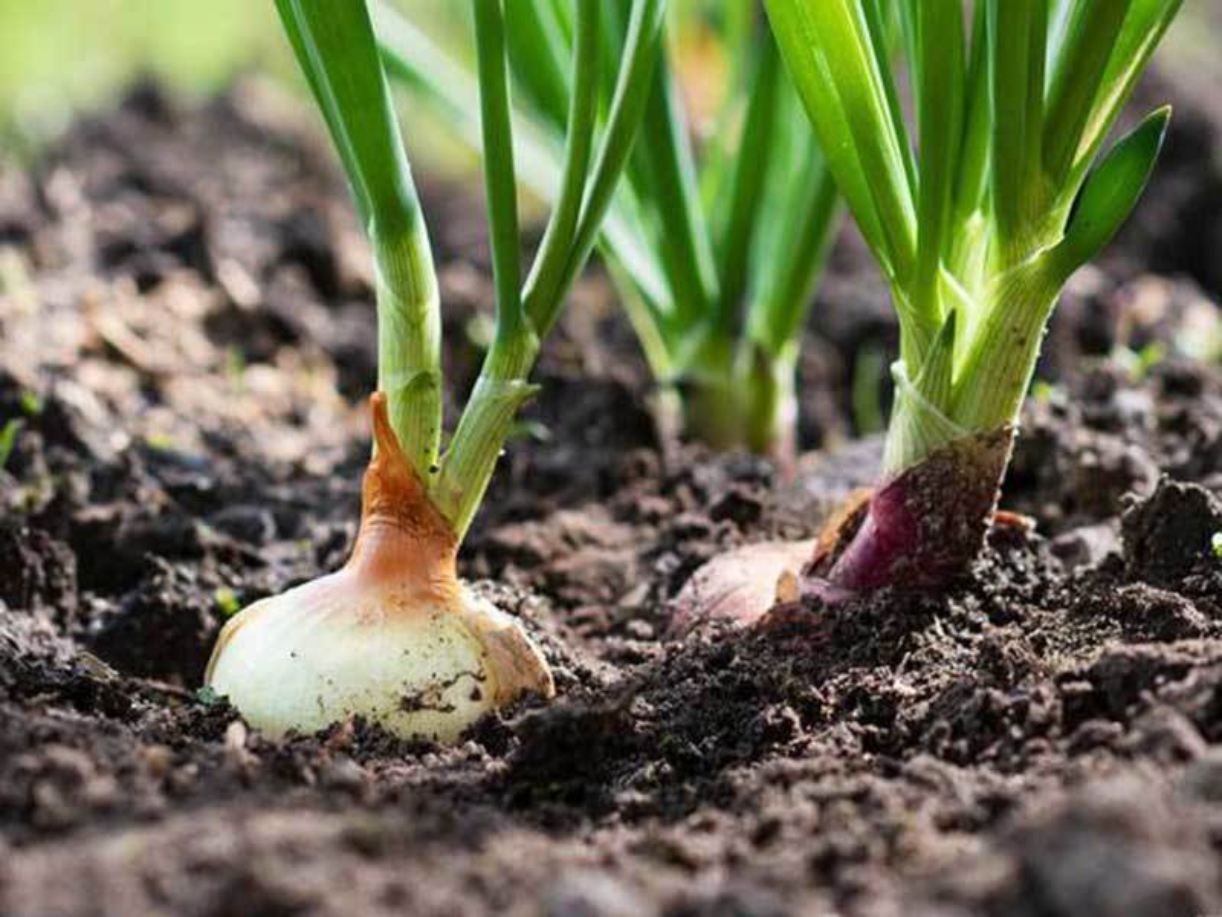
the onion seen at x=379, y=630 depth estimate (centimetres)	42.9
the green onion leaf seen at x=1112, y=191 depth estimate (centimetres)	41.8
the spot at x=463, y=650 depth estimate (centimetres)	42.9
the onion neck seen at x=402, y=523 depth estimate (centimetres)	44.3
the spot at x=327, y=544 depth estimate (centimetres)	53.1
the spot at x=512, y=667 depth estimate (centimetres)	43.3
